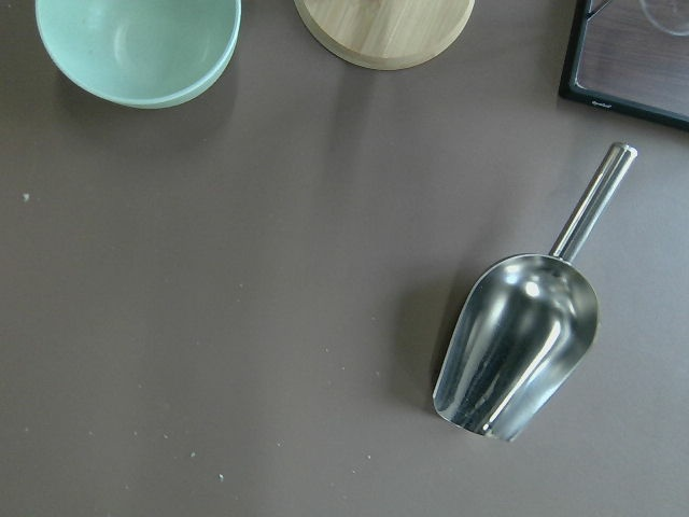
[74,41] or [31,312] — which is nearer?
[74,41]

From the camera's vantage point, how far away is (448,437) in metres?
0.389

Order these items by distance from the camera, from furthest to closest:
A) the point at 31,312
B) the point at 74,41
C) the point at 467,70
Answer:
1. the point at 467,70
2. the point at 31,312
3. the point at 74,41

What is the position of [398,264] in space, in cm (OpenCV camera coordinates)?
(4.2, 0.6, 39.2)

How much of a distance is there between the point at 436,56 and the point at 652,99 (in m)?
0.181

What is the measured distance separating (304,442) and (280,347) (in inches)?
2.93

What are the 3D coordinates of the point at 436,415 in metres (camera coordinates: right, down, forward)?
(0.071, 0.124, 0.389)

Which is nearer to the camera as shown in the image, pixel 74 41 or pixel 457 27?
pixel 74 41

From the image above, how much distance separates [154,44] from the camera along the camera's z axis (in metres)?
0.383

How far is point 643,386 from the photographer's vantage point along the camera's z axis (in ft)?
1.318

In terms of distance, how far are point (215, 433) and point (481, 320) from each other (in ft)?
0.713

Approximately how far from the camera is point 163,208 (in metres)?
0.382

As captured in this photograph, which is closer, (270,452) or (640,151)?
(270,452)

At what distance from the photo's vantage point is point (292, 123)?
0.392 metres

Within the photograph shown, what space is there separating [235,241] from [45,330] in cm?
15.5

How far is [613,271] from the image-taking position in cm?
40.4

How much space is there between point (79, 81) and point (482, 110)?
0.297 meters

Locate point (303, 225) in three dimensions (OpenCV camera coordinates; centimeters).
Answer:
(-3.3, -2.4, 38.9)

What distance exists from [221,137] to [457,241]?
0.203m

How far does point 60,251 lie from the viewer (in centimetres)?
37.6

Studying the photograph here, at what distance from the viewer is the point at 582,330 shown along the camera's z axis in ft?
1.189

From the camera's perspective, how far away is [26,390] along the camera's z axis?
369 mm

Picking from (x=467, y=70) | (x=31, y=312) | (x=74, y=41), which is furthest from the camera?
(x=467, y=70)
